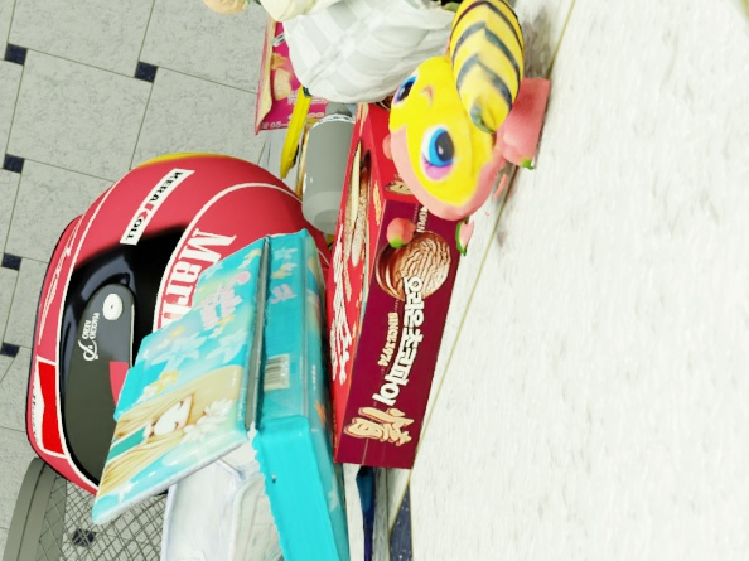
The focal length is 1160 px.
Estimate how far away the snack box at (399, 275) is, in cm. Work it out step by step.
Edges: (388, 108), (336, 456)
Physical size ≈ 17.3 cm
Apparent size = √((388 - 336)² + (456 - 108)²) = 352 px
Distance from the camera = focal length · physical size / apparent size = 1160 · 17.3 / 352 = 57.0 cm
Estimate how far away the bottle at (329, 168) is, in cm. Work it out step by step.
Edges: (341, 113), (320, 232)
Physical size ≈ 8.7 cm
Apparent size = √((341 - 320)² + (232 - 113)²) = 121 px
Distance from the camera = focal length · physical size / apparent size = 1160 · 8.7 / 121 = 83.4 cm
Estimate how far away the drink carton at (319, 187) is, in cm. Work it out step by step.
Edges: (345, 117), (326, 241)
Physical size ≈ 10.4 cm
Apparent size = √((345 - 326)² + (241 - 117)²) = 125 px
Distance from the camera = focal length · physical size / apparent size = 1160 · 10.4 / 125 = 96.5 cm
